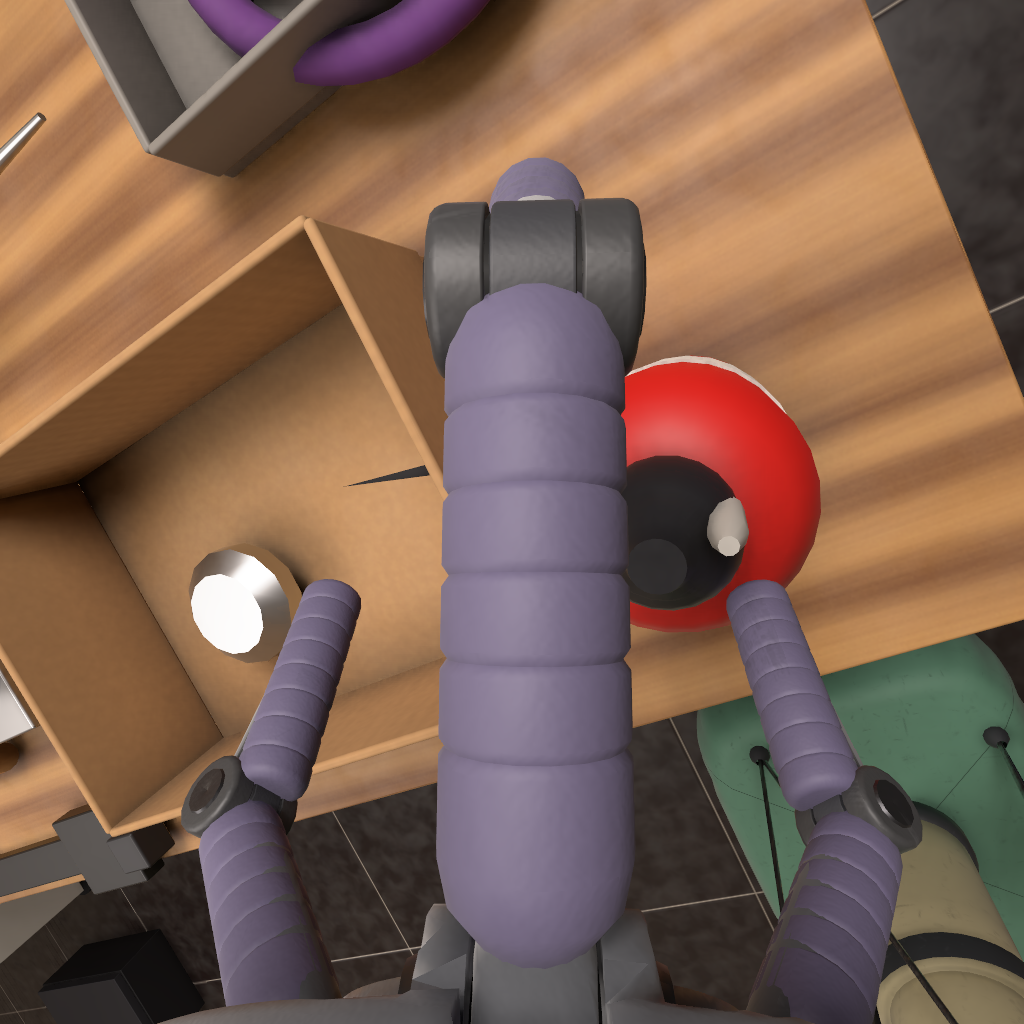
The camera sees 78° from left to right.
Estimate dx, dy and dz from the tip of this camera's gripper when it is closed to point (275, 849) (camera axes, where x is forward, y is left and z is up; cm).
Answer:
(-2.9, 4.5, -5.8)

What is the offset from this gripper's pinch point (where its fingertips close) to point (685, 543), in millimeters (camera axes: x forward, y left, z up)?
(-4, -29, -9)

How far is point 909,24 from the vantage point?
2.703 ft

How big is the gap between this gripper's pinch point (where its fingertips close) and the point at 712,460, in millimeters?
48

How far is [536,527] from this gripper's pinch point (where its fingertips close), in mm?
92

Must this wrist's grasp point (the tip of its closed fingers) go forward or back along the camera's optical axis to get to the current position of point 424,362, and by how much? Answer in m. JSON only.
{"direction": "forward", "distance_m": 0.131}

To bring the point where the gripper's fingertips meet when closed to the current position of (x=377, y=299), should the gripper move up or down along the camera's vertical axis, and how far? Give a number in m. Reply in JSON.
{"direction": "up", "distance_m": 0.081}

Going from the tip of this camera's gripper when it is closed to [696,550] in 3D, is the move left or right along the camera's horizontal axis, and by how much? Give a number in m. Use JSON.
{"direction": "right", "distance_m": 0.032}

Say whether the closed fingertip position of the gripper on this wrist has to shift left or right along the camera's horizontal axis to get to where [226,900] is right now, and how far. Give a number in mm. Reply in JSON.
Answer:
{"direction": "left", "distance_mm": 49}

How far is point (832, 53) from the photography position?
0.838ft

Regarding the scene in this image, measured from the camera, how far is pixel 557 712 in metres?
0.04

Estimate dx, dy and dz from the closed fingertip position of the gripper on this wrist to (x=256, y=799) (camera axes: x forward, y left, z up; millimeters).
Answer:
(-18, 52, -54)

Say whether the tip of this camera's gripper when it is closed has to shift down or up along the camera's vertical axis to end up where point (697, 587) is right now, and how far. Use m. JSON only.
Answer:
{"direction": "down", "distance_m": 0.019}

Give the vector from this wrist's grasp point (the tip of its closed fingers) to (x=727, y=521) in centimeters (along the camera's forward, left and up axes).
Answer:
(-0.9, -3.6, -0.4)

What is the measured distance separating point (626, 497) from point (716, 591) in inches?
1.20

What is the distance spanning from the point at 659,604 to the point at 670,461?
3.3cm

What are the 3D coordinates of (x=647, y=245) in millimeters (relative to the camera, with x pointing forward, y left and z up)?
(293, -63, 123)

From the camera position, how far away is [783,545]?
0.517 ft

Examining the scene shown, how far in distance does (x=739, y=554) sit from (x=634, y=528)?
2.6 cm

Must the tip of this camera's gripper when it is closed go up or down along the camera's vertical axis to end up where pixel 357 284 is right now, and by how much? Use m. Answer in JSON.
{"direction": "up", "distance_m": 0.083}
